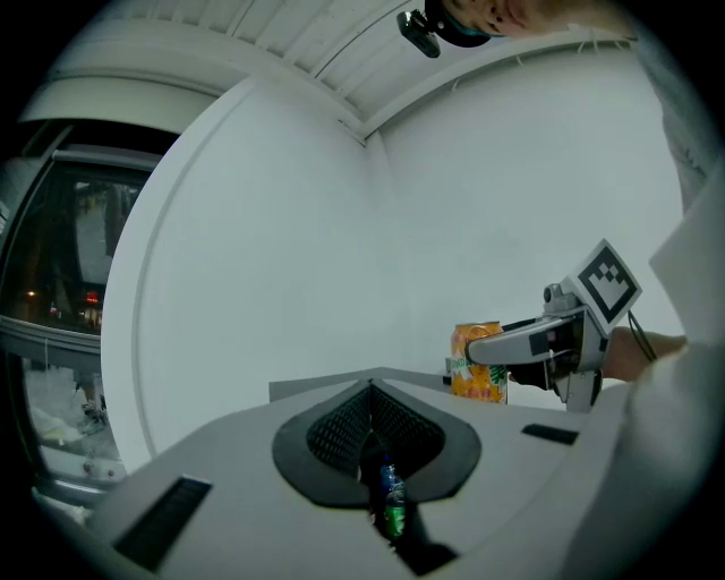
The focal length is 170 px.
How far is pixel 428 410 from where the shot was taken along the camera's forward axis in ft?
0.21

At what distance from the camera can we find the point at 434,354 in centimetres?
71.9

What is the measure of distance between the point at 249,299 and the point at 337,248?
0.42 m

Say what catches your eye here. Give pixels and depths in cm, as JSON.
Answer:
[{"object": "can", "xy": [478, 364], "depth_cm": 14.7}]

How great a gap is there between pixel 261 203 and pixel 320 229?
257 mm

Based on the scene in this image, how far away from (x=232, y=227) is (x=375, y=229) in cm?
74.7

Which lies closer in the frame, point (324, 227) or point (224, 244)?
point (224, 244)

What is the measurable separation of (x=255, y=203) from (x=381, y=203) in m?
0.73

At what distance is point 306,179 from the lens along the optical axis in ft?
2.25

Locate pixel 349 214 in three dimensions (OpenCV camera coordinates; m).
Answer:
(-0.090, -0.407, 0.854)

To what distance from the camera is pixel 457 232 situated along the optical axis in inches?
28.46

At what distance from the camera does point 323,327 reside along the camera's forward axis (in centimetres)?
61.7

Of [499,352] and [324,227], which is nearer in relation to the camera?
[499,352]

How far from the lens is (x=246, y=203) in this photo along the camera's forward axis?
480mm

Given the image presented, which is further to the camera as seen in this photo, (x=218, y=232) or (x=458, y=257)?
(x=458, y=257)

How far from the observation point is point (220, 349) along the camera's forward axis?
363 millimetres

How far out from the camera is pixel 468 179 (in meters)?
0.70

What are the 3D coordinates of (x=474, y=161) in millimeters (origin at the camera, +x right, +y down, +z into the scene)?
(565, -686, 680)
